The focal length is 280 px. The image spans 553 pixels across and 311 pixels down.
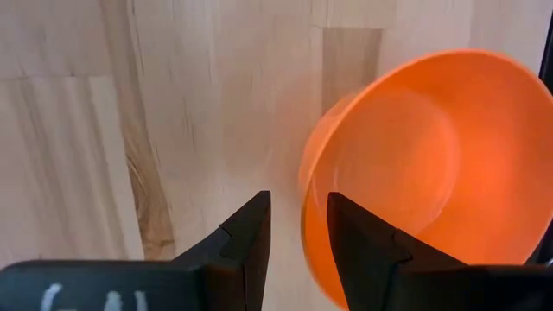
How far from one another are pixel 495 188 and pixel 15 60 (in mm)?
224

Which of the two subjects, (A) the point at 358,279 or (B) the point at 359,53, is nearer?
(A) the point at 358,279

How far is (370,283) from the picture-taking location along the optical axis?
0.071 m

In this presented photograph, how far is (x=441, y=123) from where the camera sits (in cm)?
14.9

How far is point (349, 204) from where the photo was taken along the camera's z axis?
0.307 feet

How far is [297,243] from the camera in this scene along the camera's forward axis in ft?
0.520

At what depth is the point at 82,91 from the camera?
0.382ft

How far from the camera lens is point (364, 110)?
139 mm

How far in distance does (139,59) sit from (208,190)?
0.067 metres

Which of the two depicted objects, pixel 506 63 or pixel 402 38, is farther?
pixel 402 38

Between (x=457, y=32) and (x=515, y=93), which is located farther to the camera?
(x=457, y=32)

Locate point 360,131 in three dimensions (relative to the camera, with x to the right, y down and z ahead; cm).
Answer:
(4.2, -1.3, 14.2)

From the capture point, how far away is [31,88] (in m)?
0.112

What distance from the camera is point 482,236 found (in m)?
0.143

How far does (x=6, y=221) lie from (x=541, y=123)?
239 millimetres

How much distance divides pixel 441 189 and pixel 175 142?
0.147 m

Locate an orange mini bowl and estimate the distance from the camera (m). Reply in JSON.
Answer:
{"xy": [432, 155], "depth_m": 0.155}

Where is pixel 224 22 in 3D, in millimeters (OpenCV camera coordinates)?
(-24, -58, 121)
